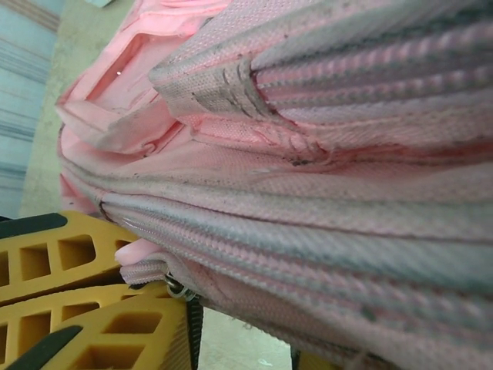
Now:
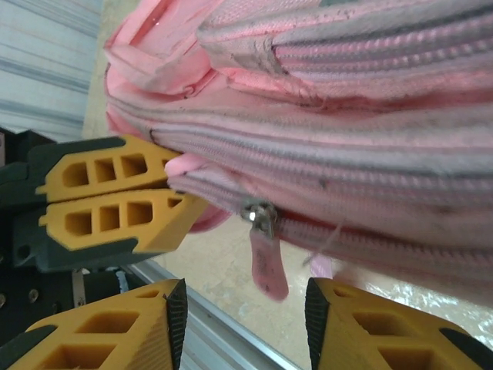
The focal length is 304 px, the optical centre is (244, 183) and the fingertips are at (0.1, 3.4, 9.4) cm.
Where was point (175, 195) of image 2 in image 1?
[129, 291]
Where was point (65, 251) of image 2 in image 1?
out of view
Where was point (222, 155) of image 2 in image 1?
[183, 245]
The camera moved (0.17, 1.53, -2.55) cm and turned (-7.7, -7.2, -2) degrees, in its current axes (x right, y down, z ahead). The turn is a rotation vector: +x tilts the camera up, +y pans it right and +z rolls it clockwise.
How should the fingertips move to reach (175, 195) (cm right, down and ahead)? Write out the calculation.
Same point in image 1: (129, 291)
Lens distortion: small
Corrected for the turn = (129, 291) rotated by (7.7, 7.2, 2) degrees = (171, 241)
Disparity in y = 241 − 195 = 46 px
Pixels from centre = 241 − 183 = 58 px
Depth = (focal length × move down − pixels from centre × move ahead) / disparity = (304 × 1.53 − 58 × (-2.55)) / 46 = (465.12 − (-147.9)) / 46 = 613.02 / 46 = 13.3 cm
Right of the camera = (x − centre x) × depth / focal length = (175 − 244) × 13.3 / 304 = -3.0 cm
Down from the camera = (y − centre y) × depth / focal length = (195 − 183) × 13.3 / 304 = 0.5 cm
From the fingertips = (right, down, depth) − fingertips = (-3.0, 0.5, 13.3) − (0.1, 3.4, 9.4) = (-3.1, -2.9, 3.9) cm
Between the fingers? no
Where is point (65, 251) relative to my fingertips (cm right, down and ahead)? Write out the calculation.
Same point in image 1: out of view, so can't triangulate
Depth ≈ 11.9 cm
Right of the camera = (x − centre x) × depth / focal length = (65 − 244) × 11.9 / 304 = -7.0 cm
Down from the camera = (y − centre y) × depth / focal length = (251 − 183) × 11.9 / 304 = 2.7 cm
From the fingertips = (right, down, depth) − fingertips = (-7.0, 2.7, 11.9) − (0.1, 3.4, 9.4) = (-7.1, -0.7, 2.5) cm
Between the fingers? no
